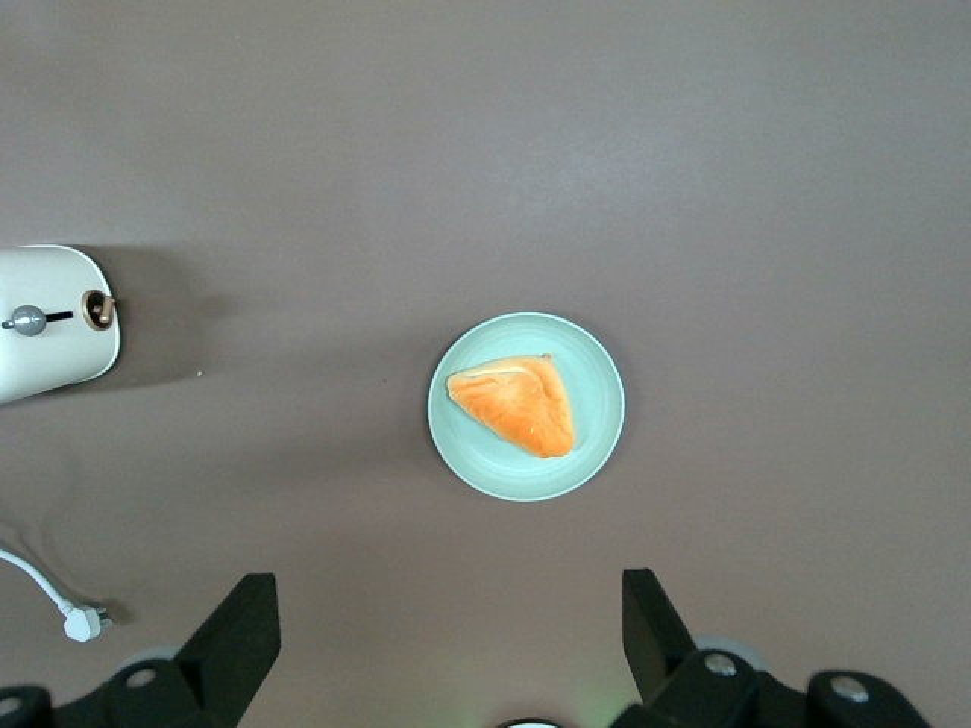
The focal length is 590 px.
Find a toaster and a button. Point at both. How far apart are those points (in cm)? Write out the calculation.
Toaster: pixel (61, 342), depth ≈ 51.4 cm
Button: pixel (26, 319), depth ≈ 46.2 cm
Gap across the image ≈ 1.9 cm
Depth gap = 51.4 - 46.2 = 5.2 cm
Straight-line distance = √(gap across the image² + depth gap²) = √(1.9² + 5.2²) = 5.5 cm
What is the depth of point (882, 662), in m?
0.685
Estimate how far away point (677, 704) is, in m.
0.083
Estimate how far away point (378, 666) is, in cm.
67.9
